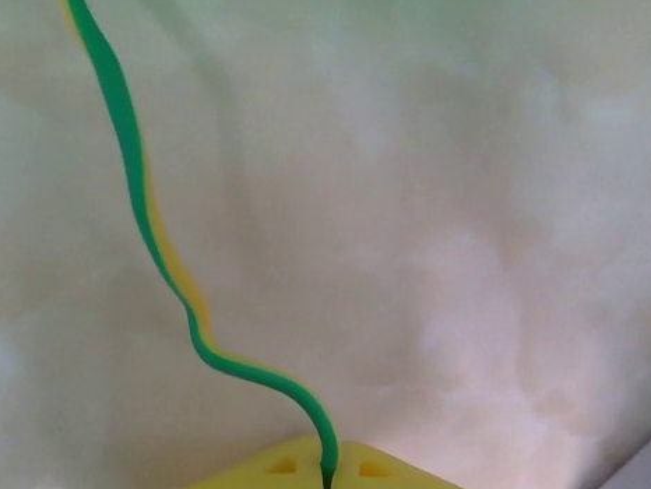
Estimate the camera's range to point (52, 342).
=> approximately 78 mm
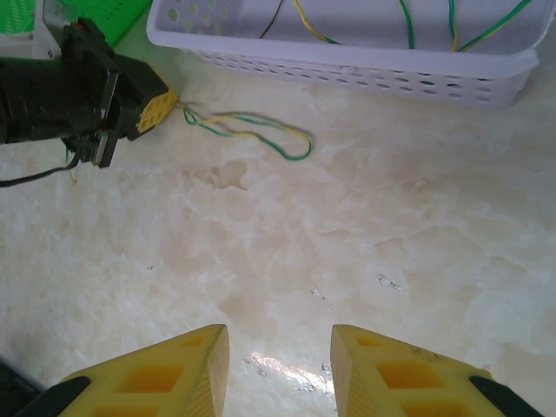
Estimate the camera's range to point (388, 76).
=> approximately 203 mm
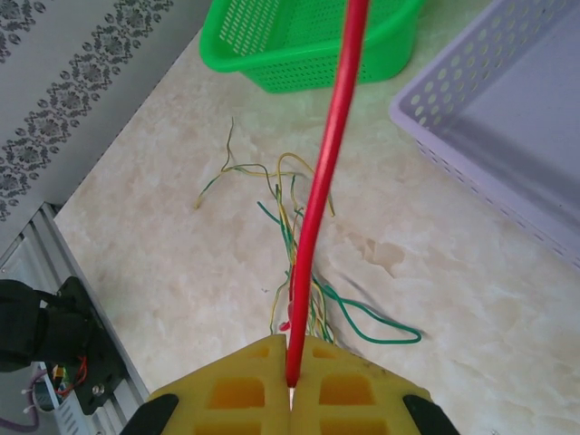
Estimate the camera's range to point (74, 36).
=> approximately 565 mm
